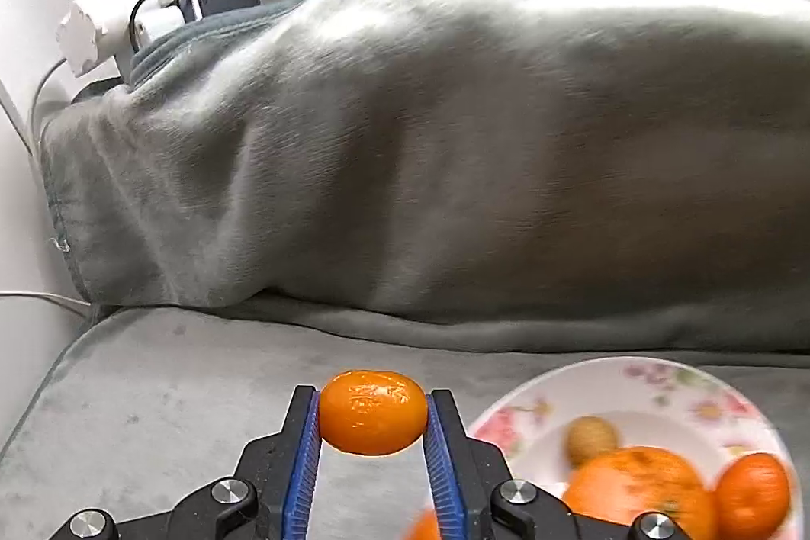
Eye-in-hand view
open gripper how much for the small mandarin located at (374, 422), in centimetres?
2.7cm or so.
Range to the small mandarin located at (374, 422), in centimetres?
Roughly 10.8cm from the viewpoint.
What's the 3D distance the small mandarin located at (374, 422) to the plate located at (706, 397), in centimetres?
My estimate is 18.4cm.
